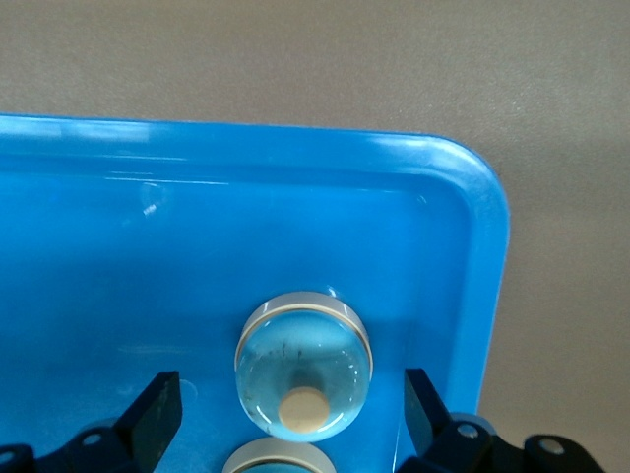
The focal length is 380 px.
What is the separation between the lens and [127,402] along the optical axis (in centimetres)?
19.5

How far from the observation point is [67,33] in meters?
0.154

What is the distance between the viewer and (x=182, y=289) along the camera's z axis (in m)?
0.179

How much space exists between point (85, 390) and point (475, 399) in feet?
0.621

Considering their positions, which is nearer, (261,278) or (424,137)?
(424,137)

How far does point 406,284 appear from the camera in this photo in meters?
0.177

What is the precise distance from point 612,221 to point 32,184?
0.858ft

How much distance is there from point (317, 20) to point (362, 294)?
119 millimetres

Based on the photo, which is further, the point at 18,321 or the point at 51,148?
the point at 18,321

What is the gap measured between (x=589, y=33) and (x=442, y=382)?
156mm

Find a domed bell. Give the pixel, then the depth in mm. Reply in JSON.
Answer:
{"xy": [303, 364], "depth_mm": 151}

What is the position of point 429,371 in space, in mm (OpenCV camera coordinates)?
(51, 60, 172)

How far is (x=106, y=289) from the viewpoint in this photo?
0.179 meters

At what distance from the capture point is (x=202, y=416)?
197 millimetres

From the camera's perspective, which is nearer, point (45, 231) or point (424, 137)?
point (424, 137)

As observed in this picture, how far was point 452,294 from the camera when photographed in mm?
155

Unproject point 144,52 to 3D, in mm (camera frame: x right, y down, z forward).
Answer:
(-71, -76, 155)

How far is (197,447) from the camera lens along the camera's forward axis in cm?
20.2
